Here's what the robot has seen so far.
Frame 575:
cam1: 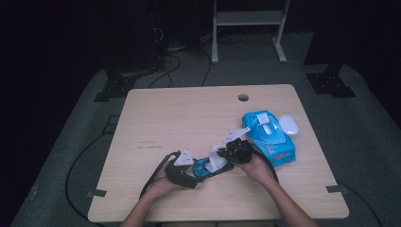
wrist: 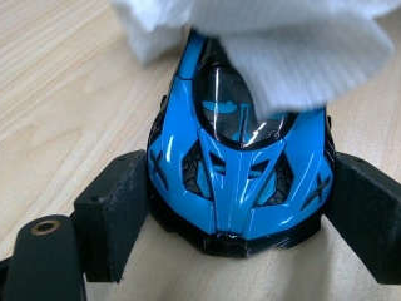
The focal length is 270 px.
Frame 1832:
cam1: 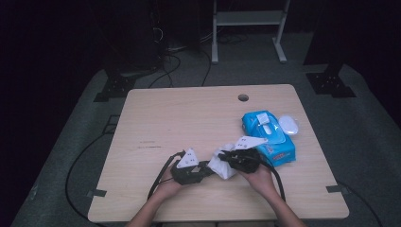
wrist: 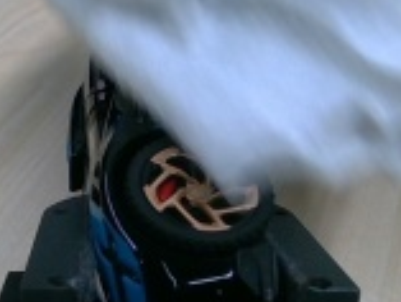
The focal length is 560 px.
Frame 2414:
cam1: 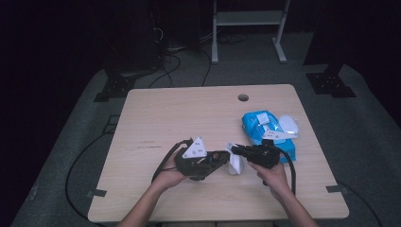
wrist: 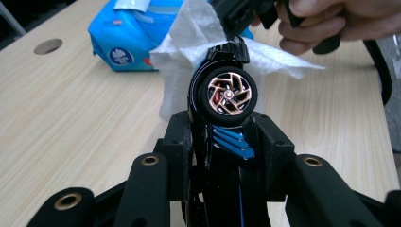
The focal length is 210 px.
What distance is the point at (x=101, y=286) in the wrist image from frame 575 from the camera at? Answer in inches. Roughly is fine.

4 inches

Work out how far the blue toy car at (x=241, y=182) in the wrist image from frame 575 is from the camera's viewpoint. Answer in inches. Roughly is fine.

3 inches

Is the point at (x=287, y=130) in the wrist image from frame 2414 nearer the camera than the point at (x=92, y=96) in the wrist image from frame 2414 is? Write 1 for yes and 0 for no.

1

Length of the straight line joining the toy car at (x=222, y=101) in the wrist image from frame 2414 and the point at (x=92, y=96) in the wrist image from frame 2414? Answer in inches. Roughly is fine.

10 inches

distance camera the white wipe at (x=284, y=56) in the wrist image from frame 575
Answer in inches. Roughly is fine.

4 inches

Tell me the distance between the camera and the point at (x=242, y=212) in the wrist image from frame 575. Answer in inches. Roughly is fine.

3 inches

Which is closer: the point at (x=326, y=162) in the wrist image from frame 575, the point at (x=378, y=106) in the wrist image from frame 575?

the point at (x=326, y=162) in the wrist image from frame 575

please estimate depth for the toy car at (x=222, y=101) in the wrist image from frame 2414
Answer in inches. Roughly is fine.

3 inches

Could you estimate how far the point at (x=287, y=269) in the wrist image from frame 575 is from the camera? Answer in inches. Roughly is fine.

4 inches

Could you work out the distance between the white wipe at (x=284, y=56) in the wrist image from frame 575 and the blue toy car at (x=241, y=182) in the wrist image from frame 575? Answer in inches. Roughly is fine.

2 inches

